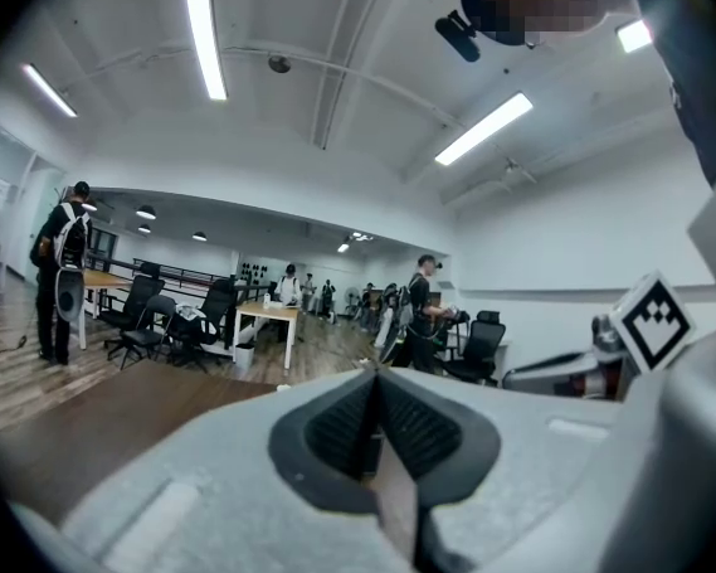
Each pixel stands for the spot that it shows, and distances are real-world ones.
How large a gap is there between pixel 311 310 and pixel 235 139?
423.6cm

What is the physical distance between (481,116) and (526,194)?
1312 mm

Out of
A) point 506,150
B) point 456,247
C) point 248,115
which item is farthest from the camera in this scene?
point 456,247

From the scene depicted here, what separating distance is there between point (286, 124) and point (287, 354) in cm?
327.7

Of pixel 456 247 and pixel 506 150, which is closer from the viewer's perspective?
pixel 506 150

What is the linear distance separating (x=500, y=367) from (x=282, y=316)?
10.102ft

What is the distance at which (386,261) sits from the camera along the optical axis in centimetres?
511.6

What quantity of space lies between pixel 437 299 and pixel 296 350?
280.2cm

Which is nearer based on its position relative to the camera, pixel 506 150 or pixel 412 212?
pixel 506 150

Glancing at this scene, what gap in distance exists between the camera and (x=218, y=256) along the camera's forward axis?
4037 mm

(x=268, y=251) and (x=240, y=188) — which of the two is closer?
(x=240, y=188)

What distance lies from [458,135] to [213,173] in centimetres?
328.6

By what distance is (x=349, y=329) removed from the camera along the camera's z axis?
5.337 metres

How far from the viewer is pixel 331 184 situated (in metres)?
2.574

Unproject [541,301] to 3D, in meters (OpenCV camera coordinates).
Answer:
(2.293, 0.224, 1.787)

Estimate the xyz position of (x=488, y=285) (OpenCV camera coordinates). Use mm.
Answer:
(1989, 0, 2524)

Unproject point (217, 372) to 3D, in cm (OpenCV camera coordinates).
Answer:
(-156.4, 96.2, 176.7)

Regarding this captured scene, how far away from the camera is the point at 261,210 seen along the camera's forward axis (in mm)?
2409

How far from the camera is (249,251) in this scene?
416.0 cm

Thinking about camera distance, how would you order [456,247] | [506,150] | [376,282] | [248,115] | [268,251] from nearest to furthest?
[506,150] → [248,115] → [456,247] → [268,251] → [376,282]

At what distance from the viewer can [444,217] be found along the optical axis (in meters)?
3.153

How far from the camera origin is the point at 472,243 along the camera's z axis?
2.858 meters

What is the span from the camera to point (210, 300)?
207.6 cm
